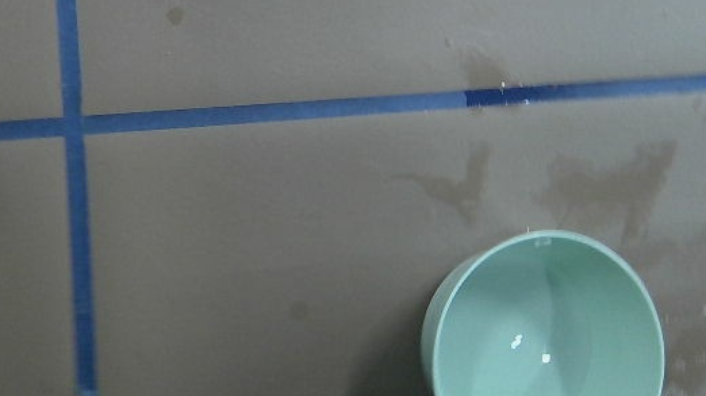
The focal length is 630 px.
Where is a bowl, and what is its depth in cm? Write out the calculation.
Location: (543, 343)
Edge pixels: (422, 352), (663, 352)
Size in the image = 663 - 422 = 241 px
True size ~ 12.5 cm
Depth = focal length * true size / size in the image = 630 * 12.5 / 241 = 32.7 cm
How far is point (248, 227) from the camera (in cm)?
32.7
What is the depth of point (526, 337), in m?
0.340
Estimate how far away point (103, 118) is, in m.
0.322
